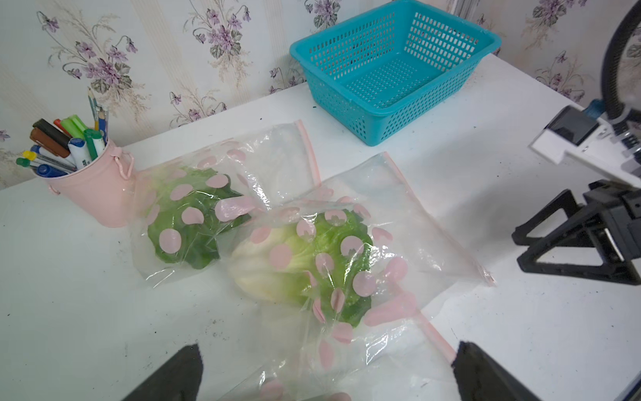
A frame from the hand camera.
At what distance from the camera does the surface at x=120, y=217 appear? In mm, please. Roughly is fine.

~406 millimeters.

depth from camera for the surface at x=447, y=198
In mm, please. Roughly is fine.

~433 millimeters.

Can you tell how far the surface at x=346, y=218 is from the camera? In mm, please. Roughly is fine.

~301 millimeters.

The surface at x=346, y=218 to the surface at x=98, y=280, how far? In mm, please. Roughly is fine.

~367 millimeters.

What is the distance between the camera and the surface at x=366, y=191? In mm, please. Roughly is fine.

~448 millimeters.

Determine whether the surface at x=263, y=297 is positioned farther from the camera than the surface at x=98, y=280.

No.

